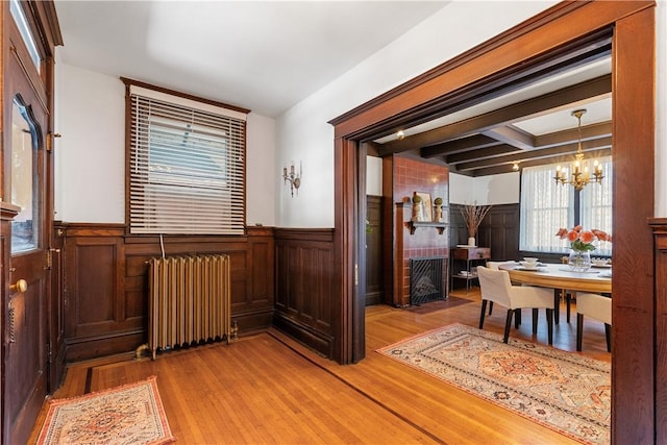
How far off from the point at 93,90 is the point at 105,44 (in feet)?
2.24

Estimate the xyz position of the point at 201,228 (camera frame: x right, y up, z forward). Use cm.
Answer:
(-145, -7, 350)

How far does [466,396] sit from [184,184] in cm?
325

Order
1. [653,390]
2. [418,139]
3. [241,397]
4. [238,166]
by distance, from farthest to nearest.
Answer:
[418,139]
[238,166]
[241,397]
[653,390]

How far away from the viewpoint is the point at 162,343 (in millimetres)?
3031

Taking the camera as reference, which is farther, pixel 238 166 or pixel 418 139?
pixel 418 139

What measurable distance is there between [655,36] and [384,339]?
3.19 metres

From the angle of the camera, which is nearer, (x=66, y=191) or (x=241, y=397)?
(x=241, y=397)

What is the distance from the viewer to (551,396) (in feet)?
7.66

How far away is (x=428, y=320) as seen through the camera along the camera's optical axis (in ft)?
14.3

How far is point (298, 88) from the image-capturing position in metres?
3.27

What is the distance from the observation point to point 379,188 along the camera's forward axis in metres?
5.42

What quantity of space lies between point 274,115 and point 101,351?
3117 millimetres

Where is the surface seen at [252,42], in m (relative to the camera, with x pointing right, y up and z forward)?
(-0.62, 1.39, 2.45)

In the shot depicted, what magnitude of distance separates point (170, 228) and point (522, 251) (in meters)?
6.50

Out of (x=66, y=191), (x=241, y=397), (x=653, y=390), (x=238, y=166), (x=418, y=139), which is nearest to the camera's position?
(x=653, y=390)

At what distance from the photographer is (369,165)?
5266 mm

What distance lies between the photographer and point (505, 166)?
22.1ft

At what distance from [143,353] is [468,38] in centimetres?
374

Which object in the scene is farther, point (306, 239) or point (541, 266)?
point (541, 266)

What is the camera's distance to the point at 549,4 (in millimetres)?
1559

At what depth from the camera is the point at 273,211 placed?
4.10 m

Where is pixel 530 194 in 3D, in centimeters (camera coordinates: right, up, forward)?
(403, 57, 649)
